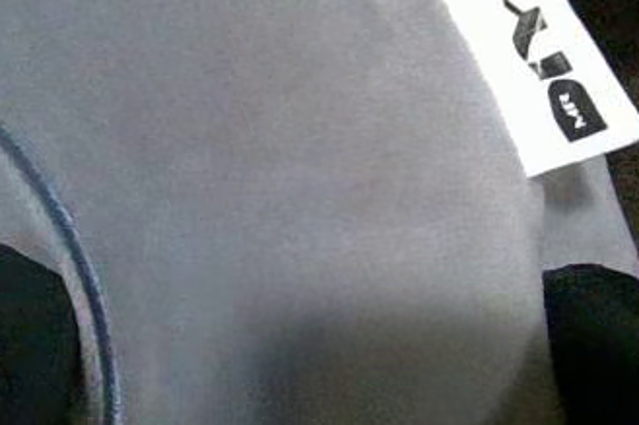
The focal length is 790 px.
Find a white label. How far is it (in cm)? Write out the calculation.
Location: (568, 113)
Endpoints: (490, 85), (589, 37)
Size in the image = √((589 − 490)² + (85 − 37)²) = 110 px
Real size ≈ 1.2 cm
Depth = focal length × real size ÷ size in the image = 790 × 1.2 ÷ 110 = 8.6 cm
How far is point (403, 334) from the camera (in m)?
0.081
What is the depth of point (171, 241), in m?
0.086
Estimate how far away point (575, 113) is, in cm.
8.9
